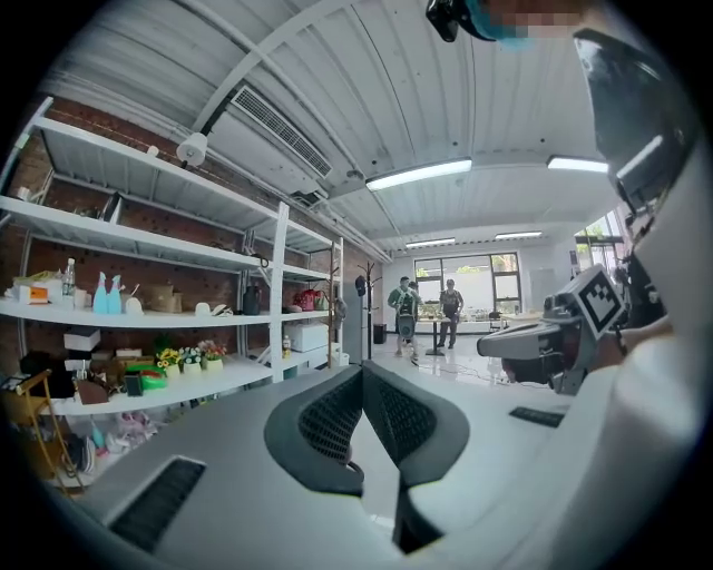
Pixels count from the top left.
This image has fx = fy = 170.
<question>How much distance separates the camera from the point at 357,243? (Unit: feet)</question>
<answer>12.4</answer>
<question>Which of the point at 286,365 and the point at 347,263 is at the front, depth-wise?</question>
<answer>point at 286,365</answer>
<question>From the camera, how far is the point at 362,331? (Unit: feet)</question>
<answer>9.4</answer>
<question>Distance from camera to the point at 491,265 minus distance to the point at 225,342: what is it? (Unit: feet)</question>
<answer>11.3</answer>
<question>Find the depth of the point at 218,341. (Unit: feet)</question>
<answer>4.3</answer>
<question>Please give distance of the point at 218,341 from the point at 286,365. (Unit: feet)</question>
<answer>2.4</answer>
